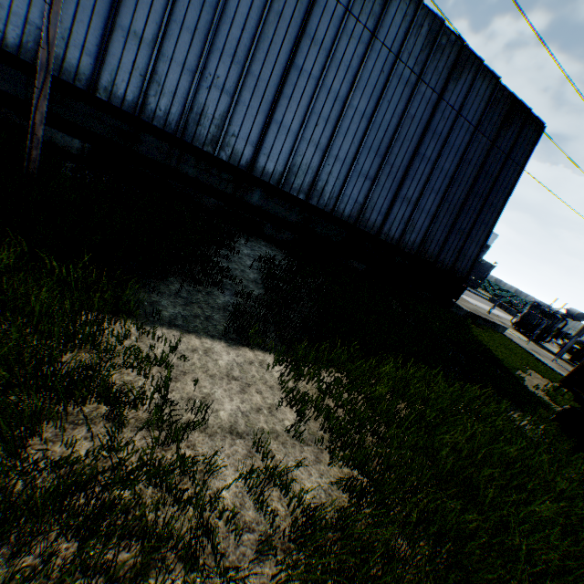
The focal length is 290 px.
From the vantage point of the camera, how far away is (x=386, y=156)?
45.9ft

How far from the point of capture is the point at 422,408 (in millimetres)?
5965

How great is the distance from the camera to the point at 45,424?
111 inches

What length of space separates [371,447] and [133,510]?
315 centimetres

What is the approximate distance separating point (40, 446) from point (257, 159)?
38.9 feet

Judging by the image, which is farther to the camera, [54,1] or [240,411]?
[54,1]

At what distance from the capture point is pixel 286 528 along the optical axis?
3027 millimetres

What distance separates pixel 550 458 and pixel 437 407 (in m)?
3.26

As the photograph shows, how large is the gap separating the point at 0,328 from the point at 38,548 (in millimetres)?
2237

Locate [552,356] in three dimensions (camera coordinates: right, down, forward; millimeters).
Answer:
(20158, 4978, 22594)

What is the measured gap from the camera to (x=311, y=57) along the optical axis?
11.8 meters

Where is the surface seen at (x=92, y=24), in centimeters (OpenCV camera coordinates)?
(-646, -868, 946)

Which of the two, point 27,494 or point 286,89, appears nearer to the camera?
point 27,494

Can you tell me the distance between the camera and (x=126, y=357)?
156 inches

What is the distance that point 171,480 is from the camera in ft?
8.64

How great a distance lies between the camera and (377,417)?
5441mm

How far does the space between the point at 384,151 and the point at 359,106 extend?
7.50ft

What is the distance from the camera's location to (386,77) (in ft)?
42.7

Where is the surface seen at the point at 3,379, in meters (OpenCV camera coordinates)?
(-2.70, 0.82, 2.73)

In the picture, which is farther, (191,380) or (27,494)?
(191,380)

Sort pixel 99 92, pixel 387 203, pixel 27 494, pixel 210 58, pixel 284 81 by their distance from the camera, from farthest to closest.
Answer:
pixel 387 203 > pixel 284 81 > pixel 210 58 > pixel 99 92 > pixel 27 494

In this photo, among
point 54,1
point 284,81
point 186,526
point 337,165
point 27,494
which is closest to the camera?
point 27,494

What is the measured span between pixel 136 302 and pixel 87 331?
3.18 ft
